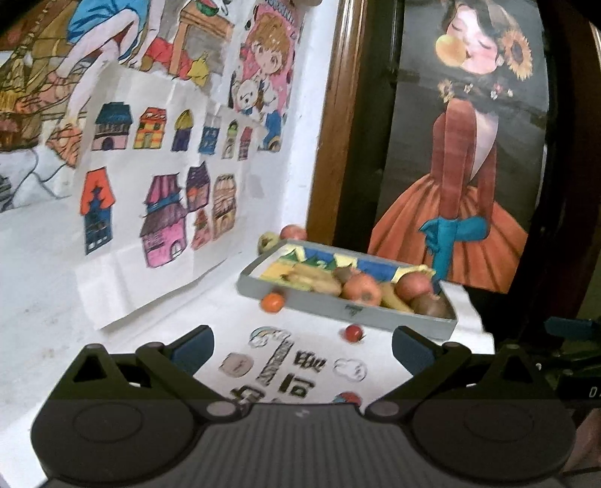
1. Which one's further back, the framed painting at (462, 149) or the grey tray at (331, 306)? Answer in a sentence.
Of the framed painting at (462, 149) and the grey tray at (331, 306), the one with the larger depth is the framed painting.
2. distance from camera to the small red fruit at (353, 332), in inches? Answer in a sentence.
The photo places the small red fruit at (353, 332) at a depth of 13.9 inches.
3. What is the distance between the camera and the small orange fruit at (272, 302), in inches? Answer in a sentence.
The small orange fruit at (272, 302) lies at roughly 15.4 inches from the camera.
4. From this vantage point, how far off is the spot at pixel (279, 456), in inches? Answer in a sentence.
From the viewpoint of this photo, the spot at pixel (279, 456) is 1.6 inches away.
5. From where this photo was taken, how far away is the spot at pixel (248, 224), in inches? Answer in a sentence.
The depth of the spot at pixel (248, 224) is 21.5 inches.
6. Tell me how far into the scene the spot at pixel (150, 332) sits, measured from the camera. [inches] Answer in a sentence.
Seen from the camera, the spot at pixel (150, 332) lies at a depth of 11.7 inches.
